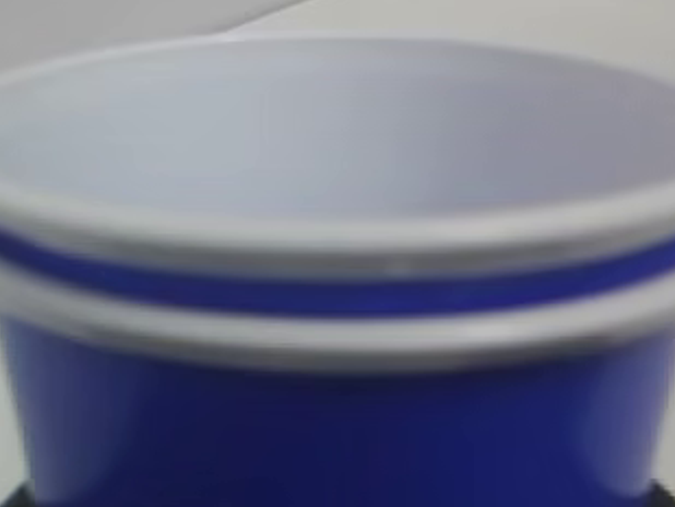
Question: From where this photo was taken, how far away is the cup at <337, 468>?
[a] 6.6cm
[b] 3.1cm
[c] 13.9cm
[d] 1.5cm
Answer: [a]

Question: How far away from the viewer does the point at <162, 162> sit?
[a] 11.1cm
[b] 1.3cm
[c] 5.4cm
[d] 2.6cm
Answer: [a]

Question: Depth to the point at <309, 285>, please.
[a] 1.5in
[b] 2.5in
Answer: [b]

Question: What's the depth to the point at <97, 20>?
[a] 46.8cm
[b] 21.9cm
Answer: [a]

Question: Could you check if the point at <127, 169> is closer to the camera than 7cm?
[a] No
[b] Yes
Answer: [a]

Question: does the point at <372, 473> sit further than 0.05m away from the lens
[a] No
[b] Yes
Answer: [b]

